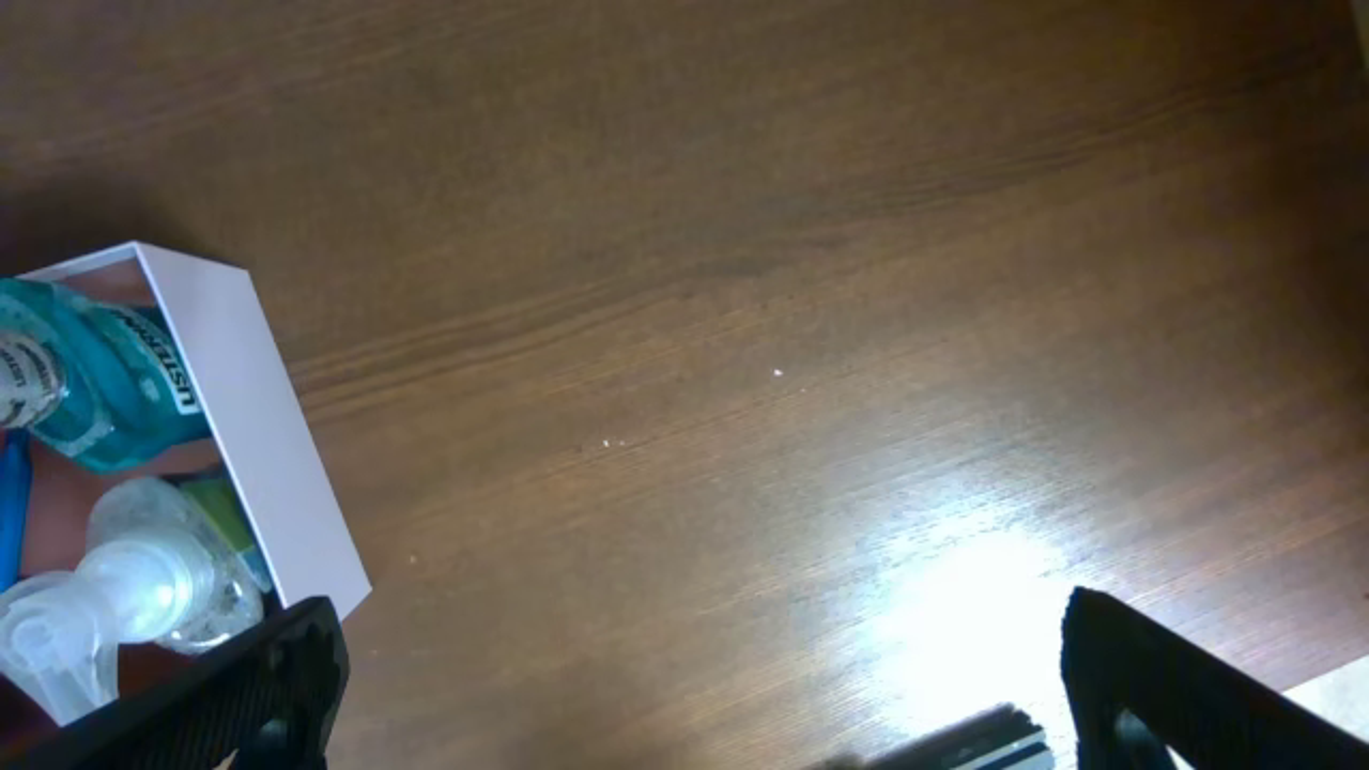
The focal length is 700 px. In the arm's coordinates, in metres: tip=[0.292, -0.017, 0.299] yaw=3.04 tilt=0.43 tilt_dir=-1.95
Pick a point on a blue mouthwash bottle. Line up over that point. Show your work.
Blue mouthwash bottle: pixel (97, 392)
Spot straight below the gripper: (614, 434)
Gap right in the image ≈ -0.188 m
Gap up in the image ≈ 0.028 m
Image right, in the arm's axes = (cos(yaw), sin(yaw)) = (cos(3.04), sin(3.04)) = (-0.995, 0.101)
Image up, in the arm's axes = (-sin(yaw), cos(yaw)) = (-0.101, -0.995)
Move = gap right * image right + gap up * image up = -0.188 * (-0.995, 0.101) + 0.028 * (-0.101, -0.995) = (0.184, -0.047) m
Target = tip + move = (0.292, -0.017) + (0.184, -0.047) = (0.476, -0.064) m
Length of the move = sqrt(0.184^2 + (-0.047)^2) = 0.190 m
Lined up before the move (within 0.02 m)? 0.190 >= 0.02, so no
